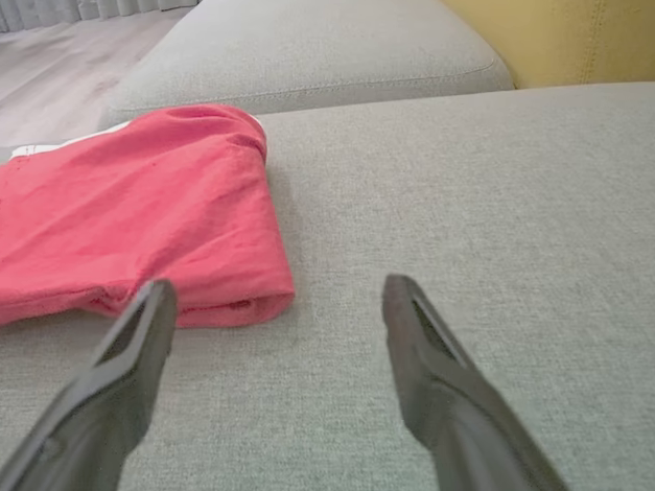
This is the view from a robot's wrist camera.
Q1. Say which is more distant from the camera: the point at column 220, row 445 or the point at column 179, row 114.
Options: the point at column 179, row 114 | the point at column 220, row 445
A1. the point at column 179, row 114

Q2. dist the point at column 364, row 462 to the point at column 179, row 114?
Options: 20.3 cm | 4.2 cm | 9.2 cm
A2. 20.3 cm

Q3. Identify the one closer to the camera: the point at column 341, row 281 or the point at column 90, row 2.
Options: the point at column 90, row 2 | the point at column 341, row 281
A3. the point at column 341, row 281

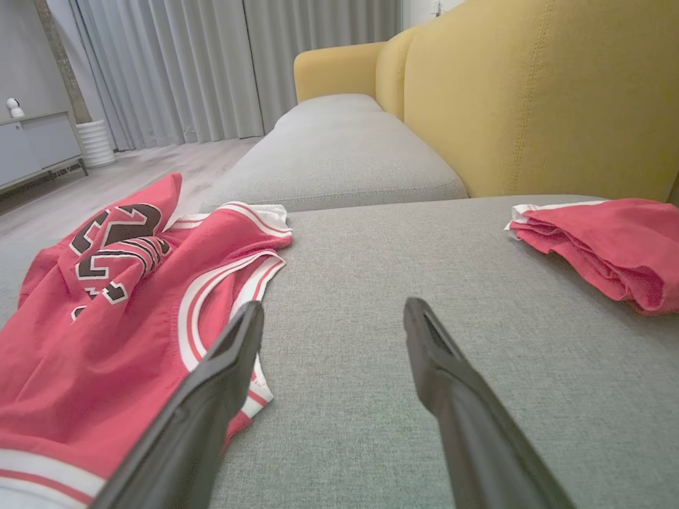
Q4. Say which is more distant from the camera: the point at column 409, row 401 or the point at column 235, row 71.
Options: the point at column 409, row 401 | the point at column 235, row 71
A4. the point at column 235, row 71

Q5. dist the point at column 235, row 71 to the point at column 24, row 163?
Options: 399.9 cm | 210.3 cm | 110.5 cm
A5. 210.3 cm

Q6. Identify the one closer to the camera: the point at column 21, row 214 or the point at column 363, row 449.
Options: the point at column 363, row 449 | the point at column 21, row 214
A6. the point at column 363, row 449

